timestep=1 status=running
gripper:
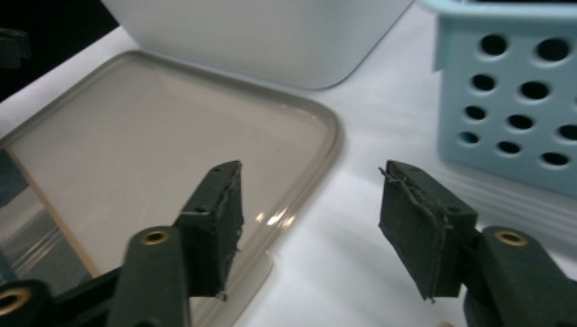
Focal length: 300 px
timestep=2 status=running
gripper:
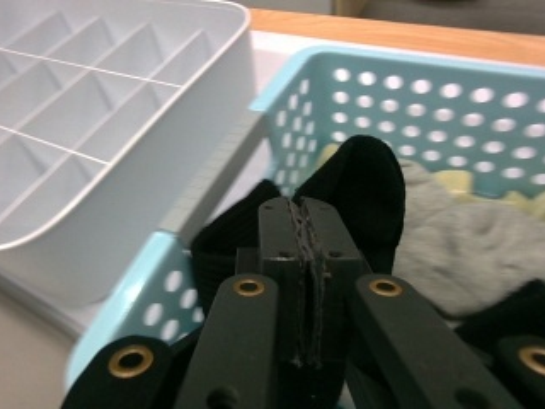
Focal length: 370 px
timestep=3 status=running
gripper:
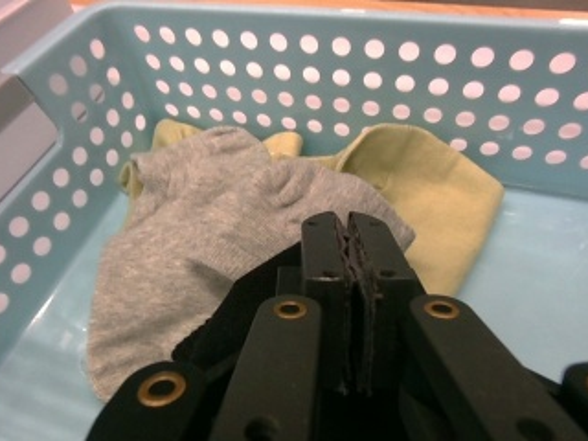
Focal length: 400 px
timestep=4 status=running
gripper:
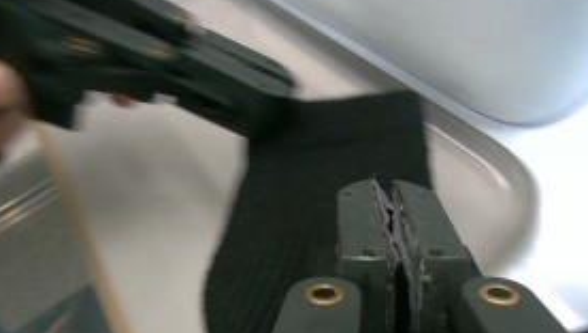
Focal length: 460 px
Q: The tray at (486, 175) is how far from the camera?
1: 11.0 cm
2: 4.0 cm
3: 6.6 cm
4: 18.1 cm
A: 4
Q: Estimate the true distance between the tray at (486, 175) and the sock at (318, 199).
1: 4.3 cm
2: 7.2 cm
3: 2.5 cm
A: 2
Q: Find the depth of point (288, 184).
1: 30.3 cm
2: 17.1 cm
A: 2
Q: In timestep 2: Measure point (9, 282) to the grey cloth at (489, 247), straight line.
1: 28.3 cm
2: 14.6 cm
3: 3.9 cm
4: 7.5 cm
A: 1
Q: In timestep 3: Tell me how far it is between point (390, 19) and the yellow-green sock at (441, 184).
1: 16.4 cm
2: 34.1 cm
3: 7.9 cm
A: 3
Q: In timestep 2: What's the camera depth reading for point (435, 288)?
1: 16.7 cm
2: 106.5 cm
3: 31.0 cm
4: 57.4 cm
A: 1
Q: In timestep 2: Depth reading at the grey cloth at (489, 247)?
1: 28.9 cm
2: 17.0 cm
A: 2
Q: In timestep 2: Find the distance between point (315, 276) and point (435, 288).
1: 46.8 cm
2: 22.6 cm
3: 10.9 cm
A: 3
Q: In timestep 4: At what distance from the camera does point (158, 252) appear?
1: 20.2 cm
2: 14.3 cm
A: 1
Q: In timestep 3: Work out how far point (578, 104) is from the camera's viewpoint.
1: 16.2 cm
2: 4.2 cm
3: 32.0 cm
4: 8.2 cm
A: 1
